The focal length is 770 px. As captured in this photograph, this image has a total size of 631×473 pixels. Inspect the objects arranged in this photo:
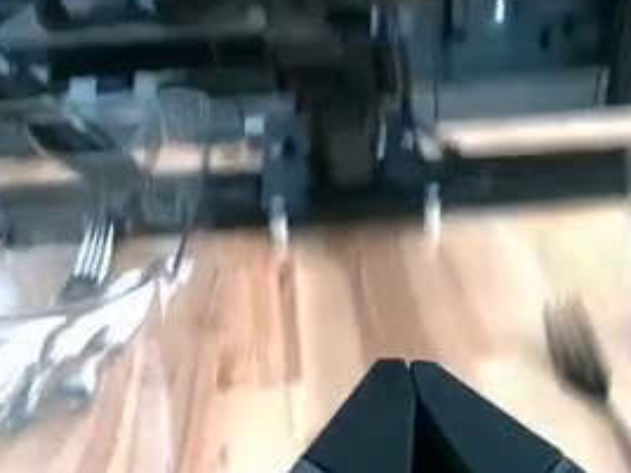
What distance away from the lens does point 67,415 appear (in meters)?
0.375

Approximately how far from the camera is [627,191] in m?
0.550

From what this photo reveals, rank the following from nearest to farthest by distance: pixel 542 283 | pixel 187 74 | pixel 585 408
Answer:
pixel 585 408 < pixel 542 283 < pixel 187 74

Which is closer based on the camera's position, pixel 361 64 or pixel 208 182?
pixel 361 64

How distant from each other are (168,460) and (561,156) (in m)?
0.407

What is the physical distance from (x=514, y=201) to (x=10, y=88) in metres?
0.354

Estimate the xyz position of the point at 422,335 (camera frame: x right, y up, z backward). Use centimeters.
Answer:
(5.9, -5.4, -41.6)

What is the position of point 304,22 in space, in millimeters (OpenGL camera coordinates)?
(-6, 131, -472)

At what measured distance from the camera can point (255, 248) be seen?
520 millimetres

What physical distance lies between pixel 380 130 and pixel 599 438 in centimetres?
26.9

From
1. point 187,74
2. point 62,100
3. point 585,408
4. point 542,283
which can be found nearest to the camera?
point 585,408

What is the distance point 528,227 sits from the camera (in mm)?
523

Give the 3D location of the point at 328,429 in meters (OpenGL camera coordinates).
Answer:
(0.001, -0.021, -0.082)

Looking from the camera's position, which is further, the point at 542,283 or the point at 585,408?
the point at 542,283

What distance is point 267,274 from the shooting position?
1.606 ft

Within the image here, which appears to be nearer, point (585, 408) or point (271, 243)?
point (585, 408)

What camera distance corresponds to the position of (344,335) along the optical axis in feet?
1.381

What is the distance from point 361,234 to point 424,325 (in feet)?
0.401

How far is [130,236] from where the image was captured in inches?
21.15

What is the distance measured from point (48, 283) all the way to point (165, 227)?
90 mm

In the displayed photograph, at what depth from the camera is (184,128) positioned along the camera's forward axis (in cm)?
59.9

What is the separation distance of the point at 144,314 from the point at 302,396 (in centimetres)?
12.4

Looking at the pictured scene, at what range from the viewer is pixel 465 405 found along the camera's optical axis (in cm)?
8.7
